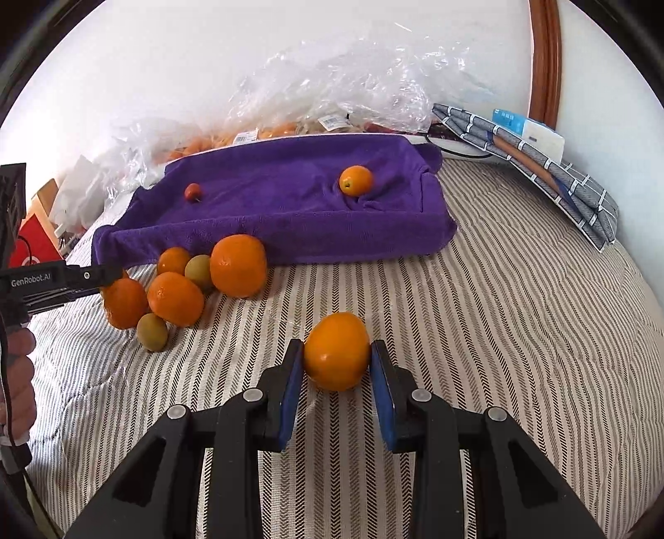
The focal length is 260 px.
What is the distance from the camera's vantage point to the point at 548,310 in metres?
0.143

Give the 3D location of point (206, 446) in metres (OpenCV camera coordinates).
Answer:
(-0.042, 0.053, 0.062)

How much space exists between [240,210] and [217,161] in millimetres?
149

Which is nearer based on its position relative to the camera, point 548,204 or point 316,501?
point 316,501

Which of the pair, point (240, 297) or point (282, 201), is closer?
point (240, 297)

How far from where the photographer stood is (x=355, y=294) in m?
0.165

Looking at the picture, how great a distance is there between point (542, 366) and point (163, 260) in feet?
0.906

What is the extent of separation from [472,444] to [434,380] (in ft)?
0.200

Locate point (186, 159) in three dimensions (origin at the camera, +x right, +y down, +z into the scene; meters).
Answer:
(-0.233, -0.191, 0.314)

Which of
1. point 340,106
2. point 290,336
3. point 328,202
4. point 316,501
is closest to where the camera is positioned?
point 316,501

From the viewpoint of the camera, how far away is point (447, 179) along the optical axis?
281 millimetres

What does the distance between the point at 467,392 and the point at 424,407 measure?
6.3 centimetres

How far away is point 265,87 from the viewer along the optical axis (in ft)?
1.209

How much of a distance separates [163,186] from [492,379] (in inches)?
15.86

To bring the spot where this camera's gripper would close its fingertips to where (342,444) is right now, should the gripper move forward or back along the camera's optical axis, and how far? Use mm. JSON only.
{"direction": "back", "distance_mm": 27}

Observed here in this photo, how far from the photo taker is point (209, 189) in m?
0.289

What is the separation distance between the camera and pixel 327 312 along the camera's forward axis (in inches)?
6.18

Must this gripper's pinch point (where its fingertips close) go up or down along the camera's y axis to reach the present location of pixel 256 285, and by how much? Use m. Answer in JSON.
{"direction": "up", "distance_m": 0.035}

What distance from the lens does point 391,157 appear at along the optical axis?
0.286 m

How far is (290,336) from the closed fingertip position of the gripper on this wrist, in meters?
0.034

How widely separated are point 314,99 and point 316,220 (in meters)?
0.356

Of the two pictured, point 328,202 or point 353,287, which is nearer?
point 353,287

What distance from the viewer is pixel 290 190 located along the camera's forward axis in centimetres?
25.6

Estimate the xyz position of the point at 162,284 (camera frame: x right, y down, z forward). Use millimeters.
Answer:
(-111, 1, 136)

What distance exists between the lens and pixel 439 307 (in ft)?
0.505

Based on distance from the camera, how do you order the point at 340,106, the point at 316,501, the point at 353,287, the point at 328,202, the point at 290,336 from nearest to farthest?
the point at 316,501 → the point at 290,336 → the point at 353,287 → the point at 328,202 → the point at 340,106

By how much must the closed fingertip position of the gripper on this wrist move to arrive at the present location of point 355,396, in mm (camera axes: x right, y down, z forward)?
(8, 20, -11)
